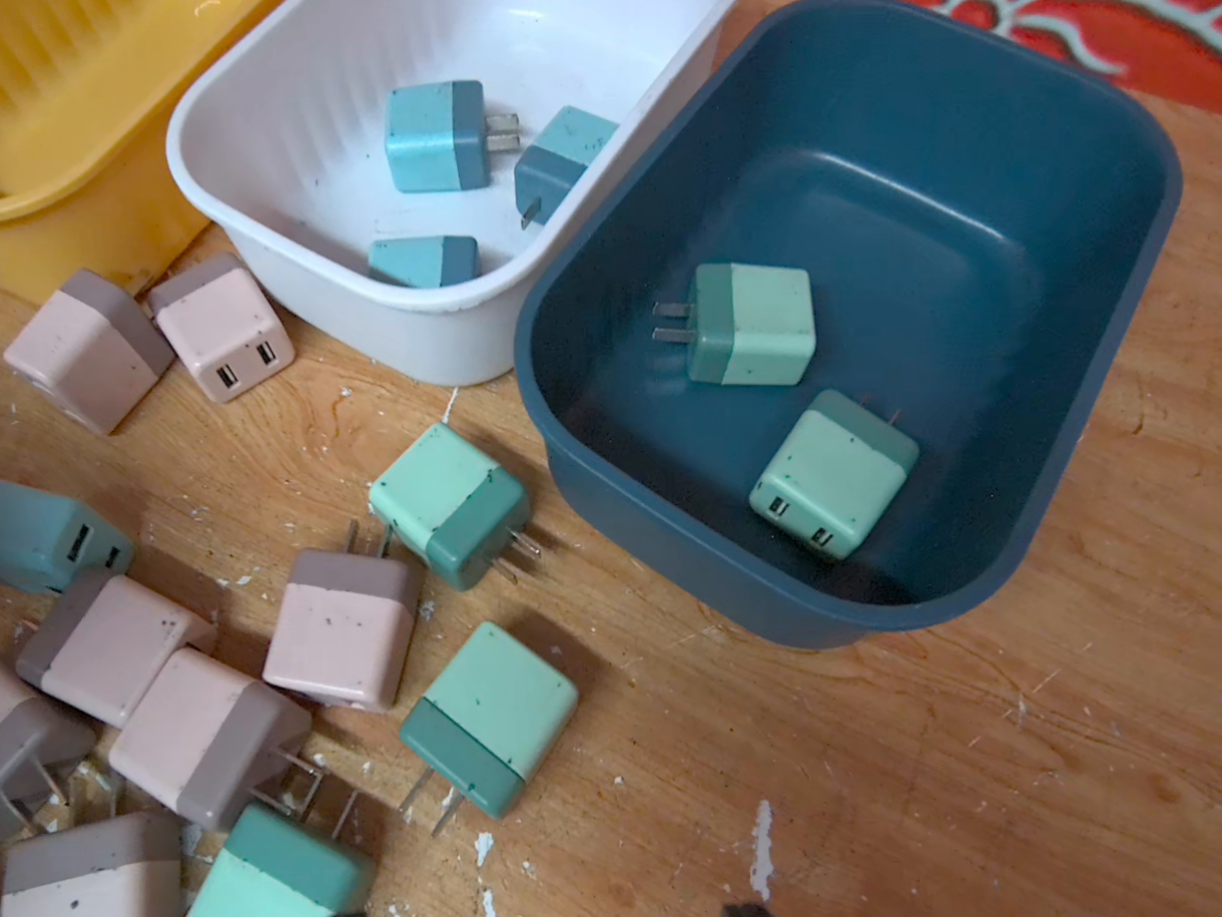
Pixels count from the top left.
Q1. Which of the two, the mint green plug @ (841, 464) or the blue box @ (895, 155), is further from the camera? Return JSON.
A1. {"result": "blue box"}

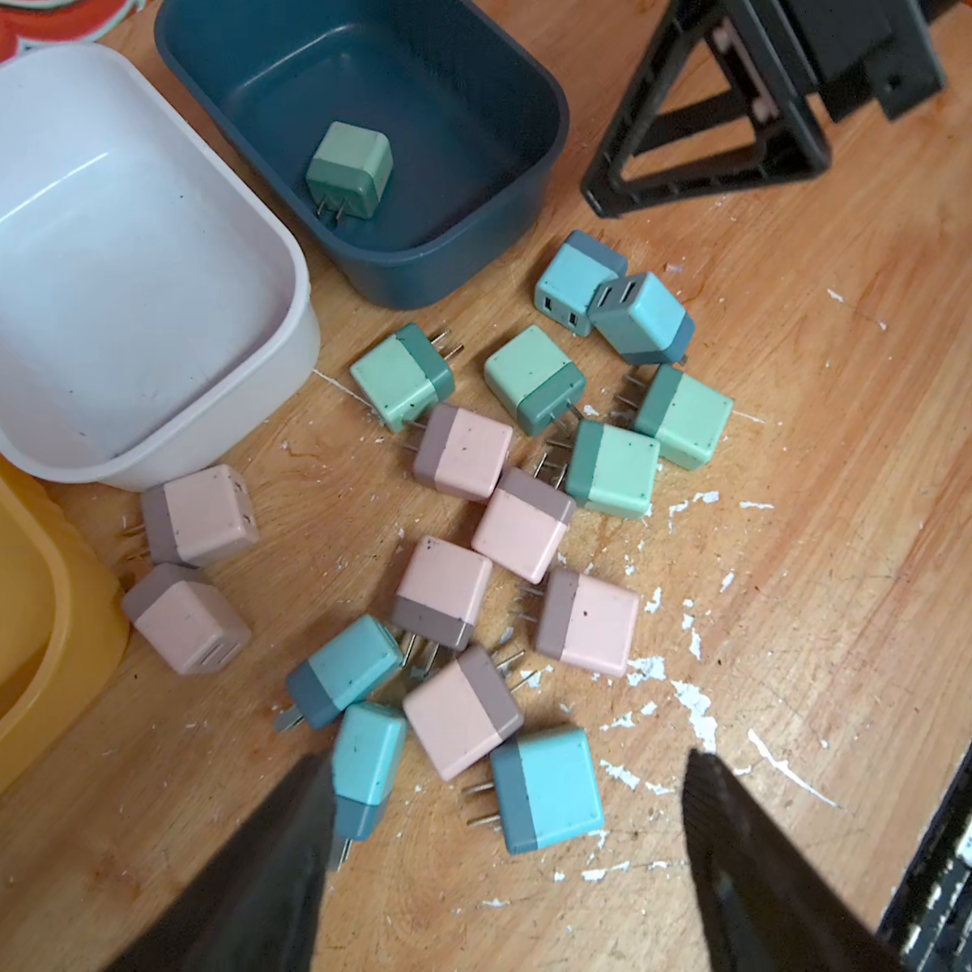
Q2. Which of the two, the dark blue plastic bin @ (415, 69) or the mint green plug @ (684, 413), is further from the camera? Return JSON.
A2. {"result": "dark blue plastic bin"}

